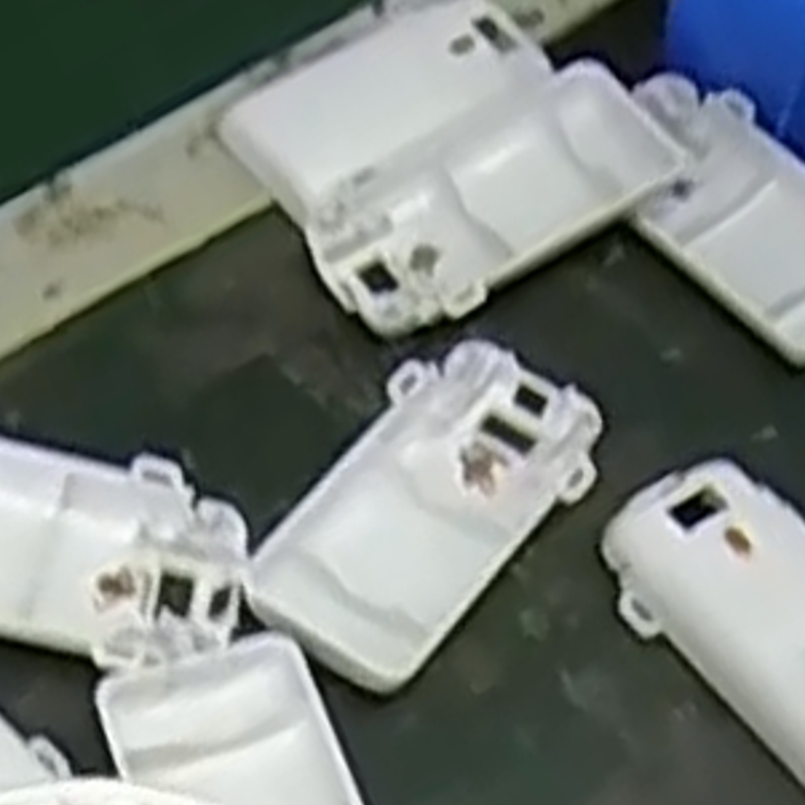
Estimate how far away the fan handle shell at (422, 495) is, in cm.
44.8
